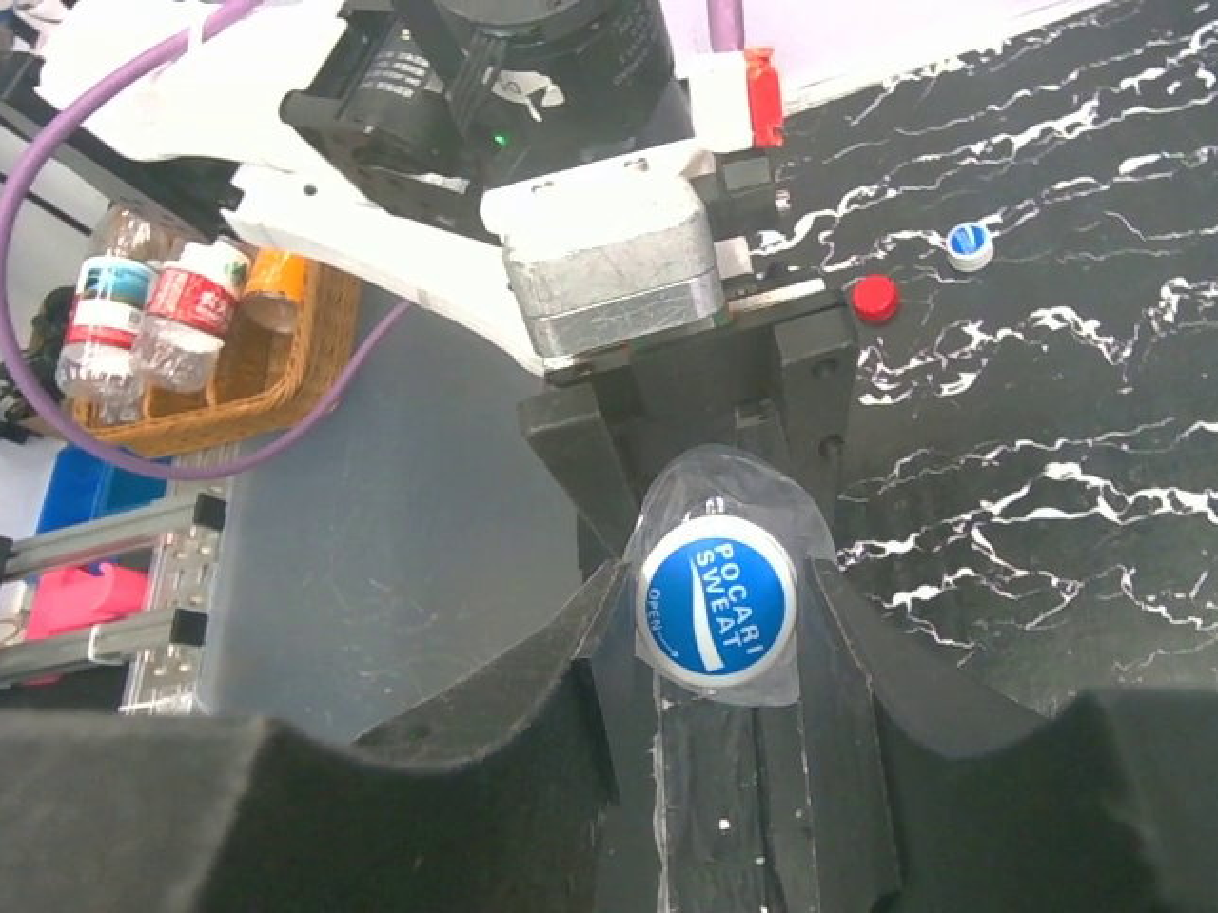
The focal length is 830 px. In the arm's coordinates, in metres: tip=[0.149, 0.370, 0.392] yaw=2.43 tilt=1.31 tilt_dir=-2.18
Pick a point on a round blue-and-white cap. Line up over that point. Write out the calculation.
Round blue-and-white cap: pixel (714, 594)
Spot straight below the gripper: (951, 746)
Error right in the picture ≈ 0.001 m
Error up in the picture ≈ -0.006 m, ignoring height (the point only appears above the landing spot because of the viewpoint)
Picture right, in the arm's axes = (cos(yaw), sin(yaw)) = (cos(2.43), sin(2.43)) = (-0.757, 0.653)
Picture up, in the arm's axes = (-sin(yaw), cos(yaw)) = (-0.653, -0.757)
Move = error right × picture right + error up × picture up = 0.001 × (-0.757, 0.653) + (-0.006) × (-0.653, -0.757) = (0.003, 0.005) m
Target = tip + move = (0.149, 0.370) + (0.003, 0.005) = (0.152, 0.375) m
Length of the move = √(0.003² + 0.005²) = 0.006 m
Already lined up (within 0.02 m)? 0.006 < 0.02, so yes
